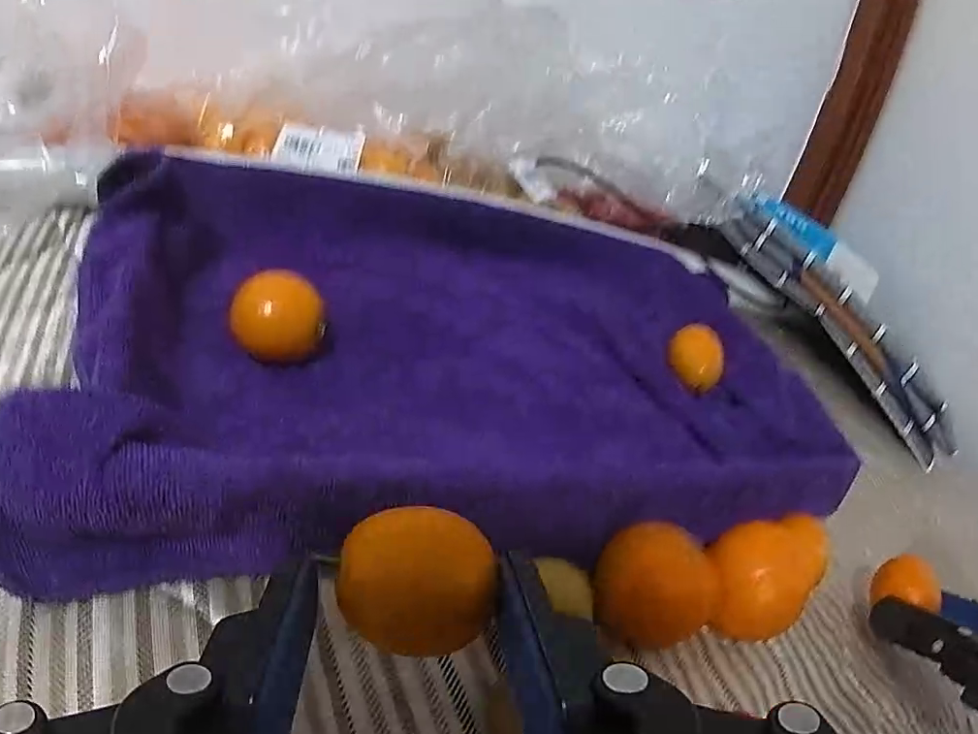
[request] Does a band rising from the image's bottom edge touch the small orange at (276, 312) before it touches the round orange at (906, 579)?
[reply] no
[request] To push the small orange at (276, 312) away from the round orange at (906, 579), which side of the small orange at (276, 312) does my hand go on, left or right, from the camera's view?
[reply] right
[request] If a finger tracing straight across the picture must touch the small orange at (276, 312) before the round orange at (906, 579), does it start from the left or right?
[reply] left
